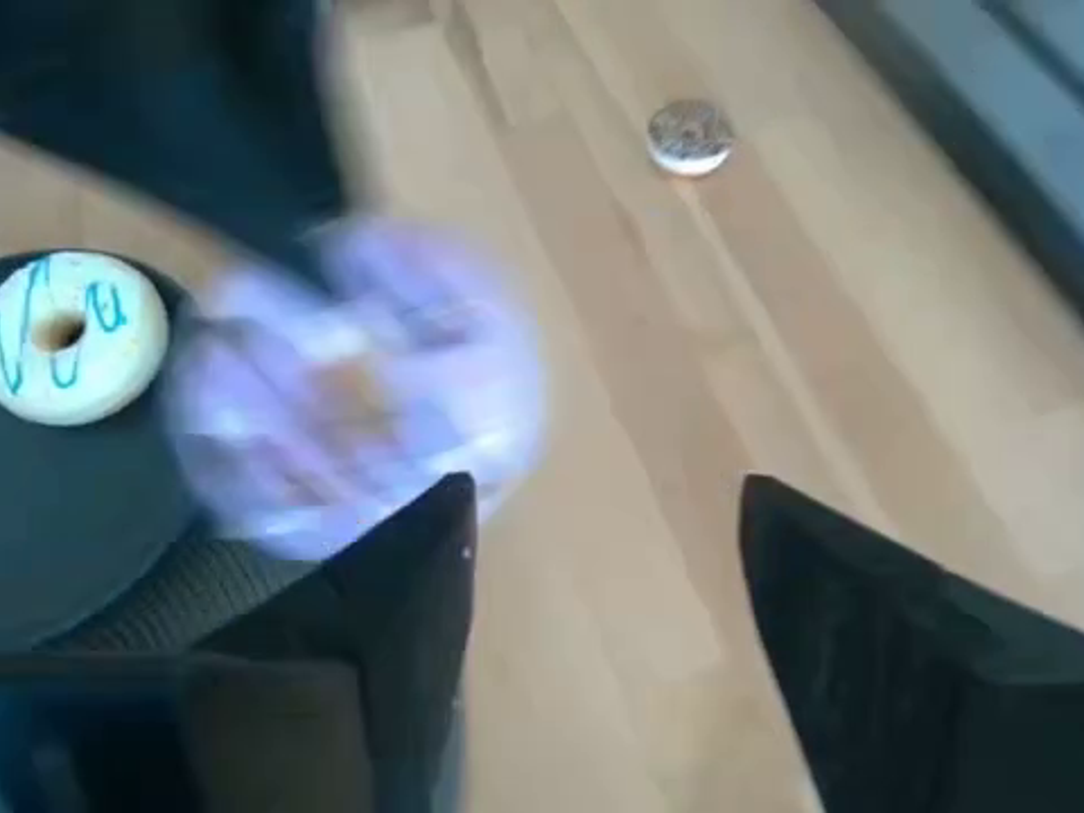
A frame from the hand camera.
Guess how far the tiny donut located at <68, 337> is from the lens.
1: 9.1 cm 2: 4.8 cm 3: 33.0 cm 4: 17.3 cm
3

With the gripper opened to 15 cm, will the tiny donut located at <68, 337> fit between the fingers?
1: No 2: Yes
2

